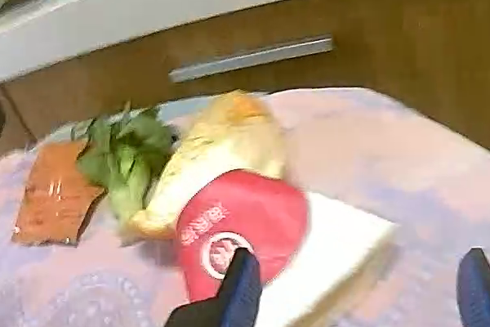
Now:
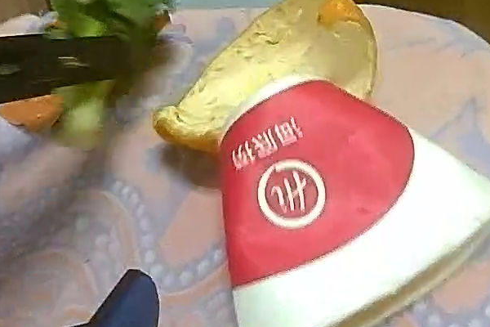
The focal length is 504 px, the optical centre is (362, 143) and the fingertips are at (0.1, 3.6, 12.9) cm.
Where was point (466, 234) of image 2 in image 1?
[359, 260]
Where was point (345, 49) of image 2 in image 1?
[257, 138]
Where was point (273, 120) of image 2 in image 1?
[205, 206]
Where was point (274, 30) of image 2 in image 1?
[206, 134]
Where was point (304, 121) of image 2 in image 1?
[227, 202]
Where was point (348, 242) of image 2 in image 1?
[271, 283]
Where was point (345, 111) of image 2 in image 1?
[256, 188]
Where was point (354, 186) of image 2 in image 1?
[270, 242]
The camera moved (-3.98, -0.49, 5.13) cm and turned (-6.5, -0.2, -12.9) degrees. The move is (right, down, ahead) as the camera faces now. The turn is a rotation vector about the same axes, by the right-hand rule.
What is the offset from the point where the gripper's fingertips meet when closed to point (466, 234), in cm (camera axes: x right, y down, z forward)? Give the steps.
Match in image 1: (359, 260)
Lens distortion: small
Corrected for the turn = (359, 260) rotated by (6.5, 0.2, 12.9) degrees = (342, 198)
Shift in x = 342 - 466 = -124 px
Pixels from centre = 342 - 362 = -20 px
Depth = (focal length * move right - pixels from centre * move ahead) / shift = (504 * (-3.98) - (-20) * 5.13) / (-124) = (-2005.92 - (-102.6)) / (-124) = -1903.32 / (-124) = 15.3 cm
Right of the camera ~ 3.3 cm
Down from the camera ~ 2.9 cm
From the fingertips = (right, down, depth) - fingertips = (3.3, 2.9, 15.3) - (0.1, 3.6, 12.9) = (3.2, -0.7, 2.4) cm
If I closed now, would that point be between the fingertips? no
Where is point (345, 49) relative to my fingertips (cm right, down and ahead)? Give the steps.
Match in image 1: (257, 138)
Lens distortion: small
Corrected for the turn = (257, 138) rotated by (6.5, 0.2, 12.9) degrees = (268, 58)
Shift in x = 268 - 345 = -77 px
Pixels from centre = 268 - 362 = -94 px
Depth = (focal length * move right - pixels from centre * move ahead) / shift = (504 * (-3.98) - (-94) * 5.13) / (-77) = (-2005.92 - (-482.22)) / (-77) = -1523.7 / (-77) = 19.8 cm
Right of the camera = (x - centre x) * depth / focal length = (345 - 362) * 19.8 / 504 = -0.7 cm
Down from the camera = (y - centre y) * depth / focal length = (49 - 143) * 19.8 / 504 = -3.7 cm
From the fingertips = (right, down, depth) - fingertips = (-0.7, -3.7, 19.8) - (0.1, 3.6, 12.9) = (-0.8, -7.3, 6.9) cm
If I closed now, would that point be between the fingertips? no
